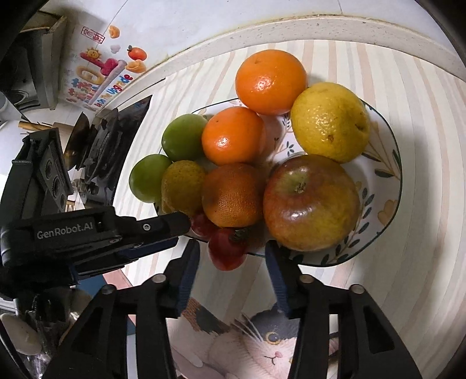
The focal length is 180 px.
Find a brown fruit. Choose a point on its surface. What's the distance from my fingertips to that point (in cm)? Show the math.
Where the fingertips would meet: at (233, 248), depth ≈ 12.9 cm
Brown fruit: at (232, 188), depth ≈ 12.6 cm
Forward = object depth − fingertip depth = 12.6 − 12.9 = -0.3 cm
Right of the fingertips ≈ -0.1 cm
Down from the fingertips ≈ -4.3 cm
Straight-line distance = √(forward² + right² + down²) = √((-0.3)² + (-0.1)² + (-4.3)²) = 4.3 cm
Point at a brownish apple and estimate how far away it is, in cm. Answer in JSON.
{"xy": [311, 199], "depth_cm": 8.9}
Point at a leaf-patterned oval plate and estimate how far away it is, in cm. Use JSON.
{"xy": [376, 174], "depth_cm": 10.8}
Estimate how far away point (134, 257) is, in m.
0.139
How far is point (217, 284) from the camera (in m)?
0.180
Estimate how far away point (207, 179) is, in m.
0.142
